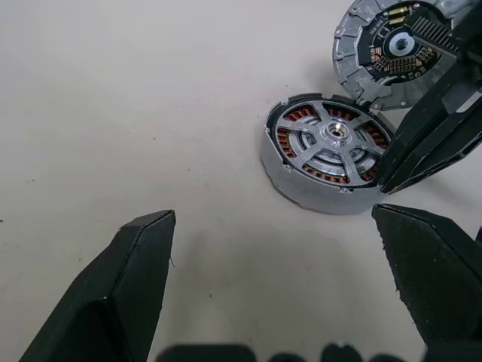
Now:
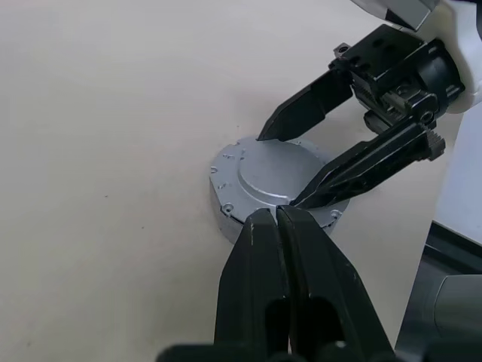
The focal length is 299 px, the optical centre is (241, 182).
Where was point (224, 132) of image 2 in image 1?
[267, 98]
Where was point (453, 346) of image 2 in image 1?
on the gripper
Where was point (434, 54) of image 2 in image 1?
out of view
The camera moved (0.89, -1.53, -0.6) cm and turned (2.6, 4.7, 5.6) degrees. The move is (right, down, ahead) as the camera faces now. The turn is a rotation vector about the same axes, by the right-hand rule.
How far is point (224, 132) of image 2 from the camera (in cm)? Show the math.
Match in image 1: (267, 98)
Lens distortion: small
Without the rotation = (267, 98) rotated by (-2.6, -4.7, -5.6) degrees = (235, 112)
Shift in y = 112 - 132 = -20 px
Pixels from centre = 112 - 182 = -70 px
Depth = (focal length · move down - pixels from centre · move ahead) / shift = (299 · (-1.53) - (-70) · (-0.6)) / (-20) = (-457.47 - 42) / (-20) = -499.47 / (-20) = 25.0 cm
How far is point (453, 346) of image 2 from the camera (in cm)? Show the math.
Match in image 1: it moves with the camera, so can't triangulate
Estimated depth ≈ 5.3 cm
